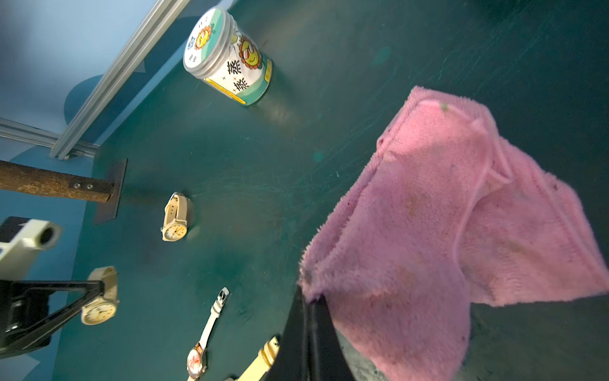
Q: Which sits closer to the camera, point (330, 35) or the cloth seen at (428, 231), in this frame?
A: the cloth seen at (428, 231)
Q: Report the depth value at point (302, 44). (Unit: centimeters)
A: 30.0 cm
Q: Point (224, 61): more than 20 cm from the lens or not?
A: yep
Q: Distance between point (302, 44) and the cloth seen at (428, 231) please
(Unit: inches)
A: 10.9 in
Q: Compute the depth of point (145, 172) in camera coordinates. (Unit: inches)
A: 19.3 in
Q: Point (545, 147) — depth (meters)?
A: 0.144 m
